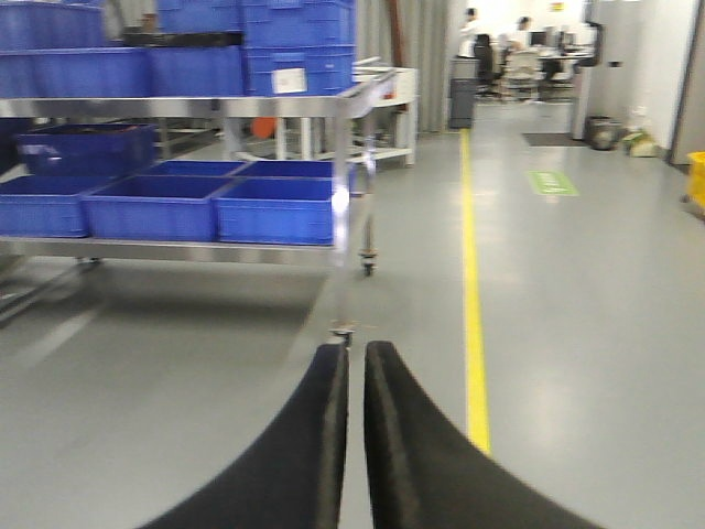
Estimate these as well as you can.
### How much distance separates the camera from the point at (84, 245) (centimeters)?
194.0

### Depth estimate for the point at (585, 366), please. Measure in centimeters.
183.0

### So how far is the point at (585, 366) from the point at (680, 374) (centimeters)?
28.9

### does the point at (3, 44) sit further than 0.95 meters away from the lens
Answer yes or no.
yes

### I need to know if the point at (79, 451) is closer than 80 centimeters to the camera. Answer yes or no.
no

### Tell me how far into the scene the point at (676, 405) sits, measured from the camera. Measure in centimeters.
163.0

